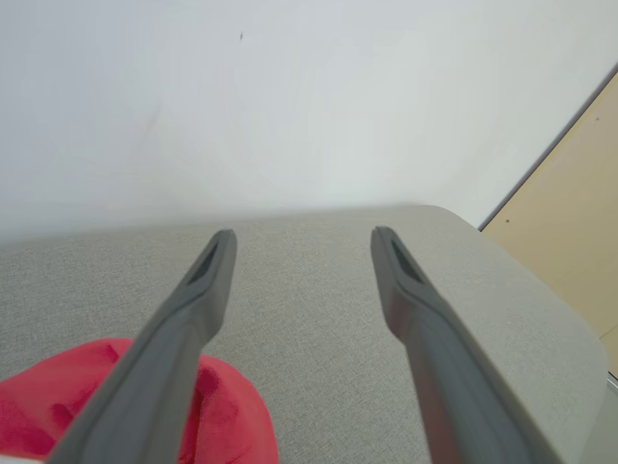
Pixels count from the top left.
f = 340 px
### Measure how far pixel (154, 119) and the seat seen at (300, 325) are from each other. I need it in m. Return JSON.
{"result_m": 0.281}

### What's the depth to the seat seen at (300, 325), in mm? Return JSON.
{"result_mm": 390}

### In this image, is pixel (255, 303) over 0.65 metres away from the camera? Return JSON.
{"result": false}

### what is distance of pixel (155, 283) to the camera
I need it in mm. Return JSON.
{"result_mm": 358}

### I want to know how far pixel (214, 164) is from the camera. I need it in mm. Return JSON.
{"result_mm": 443}

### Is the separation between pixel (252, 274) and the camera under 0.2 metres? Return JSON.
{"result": false}

